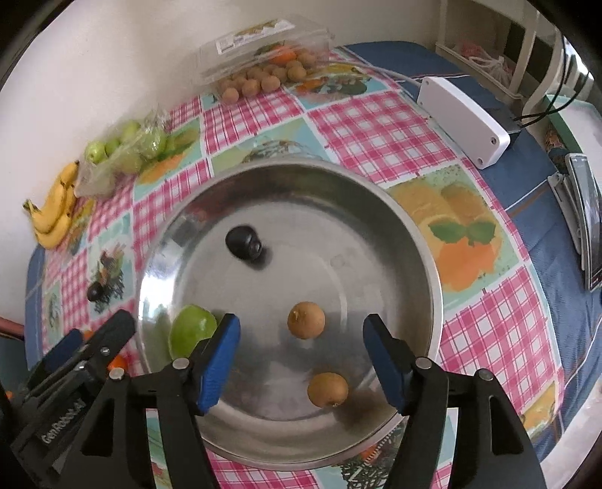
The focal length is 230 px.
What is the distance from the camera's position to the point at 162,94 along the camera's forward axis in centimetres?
26.9

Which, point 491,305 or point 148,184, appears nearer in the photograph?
point 491,305

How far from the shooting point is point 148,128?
0.680 feet

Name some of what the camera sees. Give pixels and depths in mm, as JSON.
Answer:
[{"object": "white box", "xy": [463, 120], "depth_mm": 157}, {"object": "dark plum", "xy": [243, 241], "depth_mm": 164}, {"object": "green fruit", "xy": [190, 331], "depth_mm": 144}, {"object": "round steel plate", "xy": [395, 241], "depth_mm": 147}]

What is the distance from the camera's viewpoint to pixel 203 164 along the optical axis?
227 mm

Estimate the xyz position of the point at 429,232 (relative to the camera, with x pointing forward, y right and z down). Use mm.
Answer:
(164, 104, -21)

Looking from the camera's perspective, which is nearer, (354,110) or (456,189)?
(456,189)

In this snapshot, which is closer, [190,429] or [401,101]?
[190,429]

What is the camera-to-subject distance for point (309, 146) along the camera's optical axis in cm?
20.8

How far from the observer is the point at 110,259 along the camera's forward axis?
0.223m

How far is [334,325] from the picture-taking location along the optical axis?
158 millimetres

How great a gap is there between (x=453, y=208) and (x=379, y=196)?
0.267 ft

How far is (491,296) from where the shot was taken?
5.40 inches

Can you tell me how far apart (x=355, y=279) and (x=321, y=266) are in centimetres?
2.8

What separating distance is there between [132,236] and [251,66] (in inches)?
9.69

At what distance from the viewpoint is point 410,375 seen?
0.067 meters

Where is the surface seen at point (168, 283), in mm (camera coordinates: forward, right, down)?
(181, -117, 22)

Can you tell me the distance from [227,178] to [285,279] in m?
0.095
